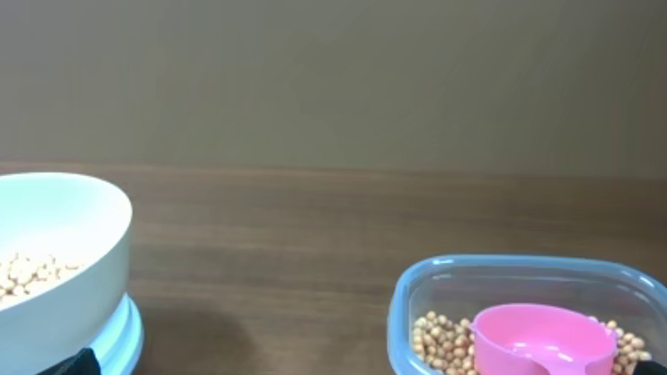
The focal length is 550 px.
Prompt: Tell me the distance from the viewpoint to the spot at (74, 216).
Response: 15.4 in

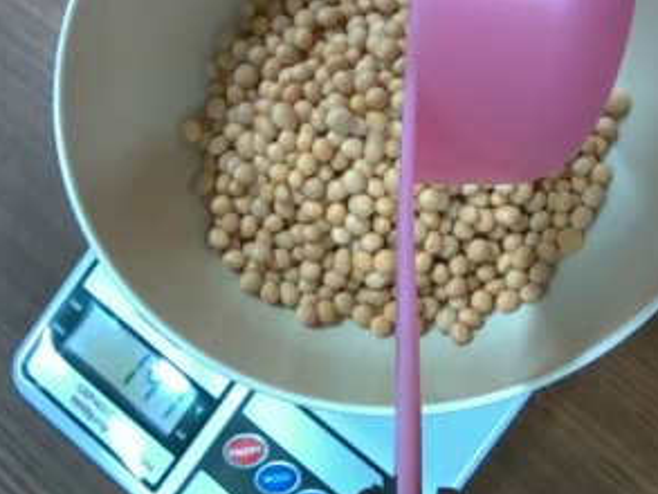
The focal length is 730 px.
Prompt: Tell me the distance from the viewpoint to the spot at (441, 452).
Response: 9.0 in

